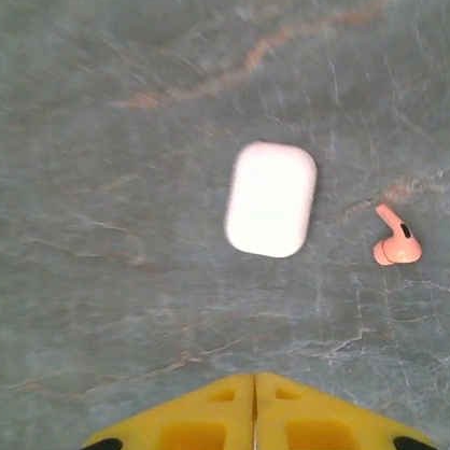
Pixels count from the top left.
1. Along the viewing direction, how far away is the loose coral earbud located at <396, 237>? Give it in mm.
About 205 mm.
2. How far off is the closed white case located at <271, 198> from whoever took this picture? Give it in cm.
The closed white case located at <271, 198> sits about 21.7 cm away.
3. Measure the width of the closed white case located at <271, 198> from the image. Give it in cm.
4.4 cm or so.
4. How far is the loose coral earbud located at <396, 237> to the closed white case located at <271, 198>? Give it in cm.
roughly 6.5 cm
